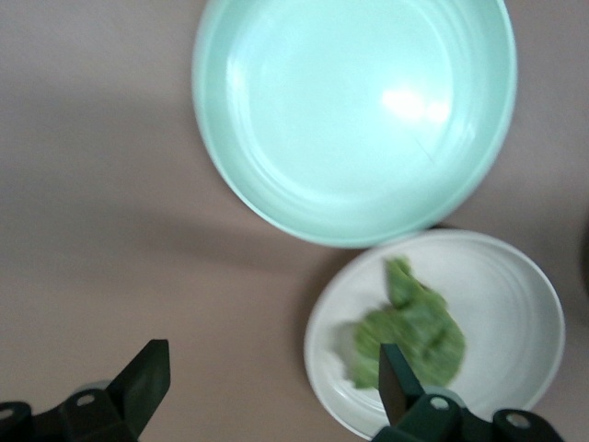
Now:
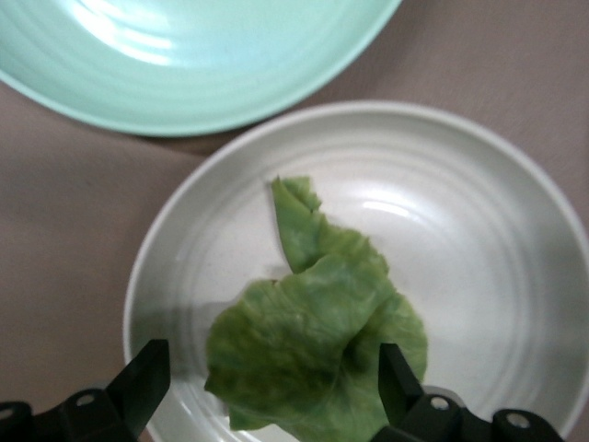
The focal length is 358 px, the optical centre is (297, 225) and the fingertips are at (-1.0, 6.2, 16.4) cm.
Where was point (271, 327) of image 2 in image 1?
[381, 336]
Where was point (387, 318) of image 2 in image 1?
[447, 334]
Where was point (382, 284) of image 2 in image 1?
[445, 318]
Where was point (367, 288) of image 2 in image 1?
[437, 320]
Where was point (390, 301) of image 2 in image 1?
[448, 326]
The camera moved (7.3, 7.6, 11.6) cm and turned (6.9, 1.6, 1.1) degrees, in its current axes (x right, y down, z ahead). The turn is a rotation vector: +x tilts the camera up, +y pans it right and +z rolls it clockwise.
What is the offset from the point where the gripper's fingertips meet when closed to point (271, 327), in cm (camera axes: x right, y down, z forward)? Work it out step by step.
Match in image 1: (381, 336)
Lens distortion: small
With the camera's turn undone = (381, 336) rotated by (-6.9, -1.6, -1.1) degrees = (377, 383)
Shift in x = 377 - 271 = 106 px
Pixels from centre = 377 - 297 = 80 px
Depth = (focal length * move right - pixels from centre * move ahead) / shift = (358 * 7.3 - 80 * 11.6) / 106 = (2613.4 - 928) / 106 = 1685.4 / 106 = 15.9 cm
Right of the camera = (x - centre x) * depth / focal length = (271 - 297) * 15.9 / 358 = -1.2 cm
Down from the camera = (y - centre y) * depth / focal length = (327 - 225) * 15.9 / 358 = 4.5 cm
Offset = (right, down, depth) - fingertips = (-1.2, 4.5, 15.9) - (-1.0, 6.2, 16.4) = (-0.2, -1.7, -0.5) cm
Is that point where the fingertips would close? maybe
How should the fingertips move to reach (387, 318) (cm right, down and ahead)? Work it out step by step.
Match in image 1: (447, 334)
Lens distortion: small
With the camera's turn undone = (447, 334) rotated by (-6.9, -1.6, -1.1) degrees = (444, 379)
Shift in y = 379 - 318 = 61 px
Pixels from centre = 379 - 225 = 154 px
Depth = (focal length * move down - pixels from centre * move ahead) / shift = (358 * 7.6 - 154 * 11.6) / 61 = (2720.8 - 1786.4) / 61 = 934.4 / 61 = 15.3 cm
Right of the camera = (x - centre x) * depth / focal length = (387 - 297) * 15.3 / 358 = 3.8 cm
Down from the camera = (y - centre y) * depth / focal length = (318 - 225) * 15.3 / 358 = 4.0 cm
Offset = (right, down, depth) - fingertips = (3.8, 4.0, 15.3) - (-1.0, 6.2, 16.4) = (4.8, -2.2, -1.1) cm
Is that point where the fingertips would close? no
